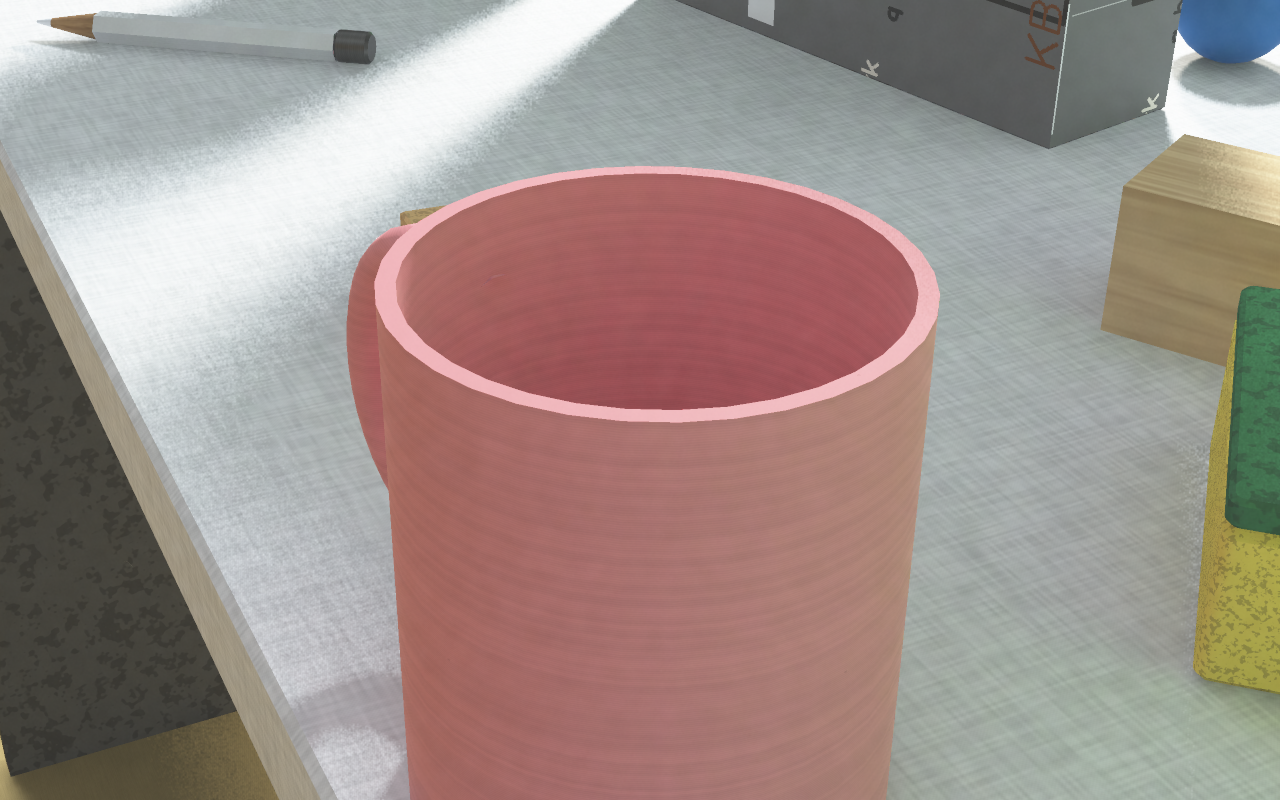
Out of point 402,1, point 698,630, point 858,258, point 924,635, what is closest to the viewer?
point 698,630

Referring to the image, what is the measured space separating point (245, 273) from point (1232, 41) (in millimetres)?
328

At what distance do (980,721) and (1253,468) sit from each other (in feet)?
0.211

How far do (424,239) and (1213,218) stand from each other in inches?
8.51

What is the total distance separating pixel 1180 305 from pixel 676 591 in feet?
0.752

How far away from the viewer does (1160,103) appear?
56.6 cm

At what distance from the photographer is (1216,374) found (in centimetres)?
42.4

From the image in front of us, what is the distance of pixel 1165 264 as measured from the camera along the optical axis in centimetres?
42.5

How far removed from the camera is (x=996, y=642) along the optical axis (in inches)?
13.23

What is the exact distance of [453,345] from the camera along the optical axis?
288mm

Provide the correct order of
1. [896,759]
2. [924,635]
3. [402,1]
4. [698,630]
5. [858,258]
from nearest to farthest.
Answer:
[698,630] < [858,258] < [896,759] < [924,635] < [402,1]

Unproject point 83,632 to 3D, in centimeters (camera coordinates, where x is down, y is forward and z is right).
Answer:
(15.6, 122.0, -37.3)

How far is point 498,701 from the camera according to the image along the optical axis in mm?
257

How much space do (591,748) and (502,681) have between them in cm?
1.6

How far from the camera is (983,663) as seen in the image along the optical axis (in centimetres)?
33.1

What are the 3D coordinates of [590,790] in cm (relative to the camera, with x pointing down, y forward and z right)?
(5.5, 25.8, -0.7)

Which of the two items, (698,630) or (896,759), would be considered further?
(896,759)

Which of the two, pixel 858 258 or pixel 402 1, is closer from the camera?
pixel 858 258

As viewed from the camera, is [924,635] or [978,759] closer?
[978,759]

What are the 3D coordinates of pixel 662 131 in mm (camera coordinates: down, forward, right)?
(-81, 549, 7)

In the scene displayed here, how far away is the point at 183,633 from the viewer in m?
1.257

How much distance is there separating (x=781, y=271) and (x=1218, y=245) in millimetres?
164

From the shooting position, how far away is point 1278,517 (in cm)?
30.5
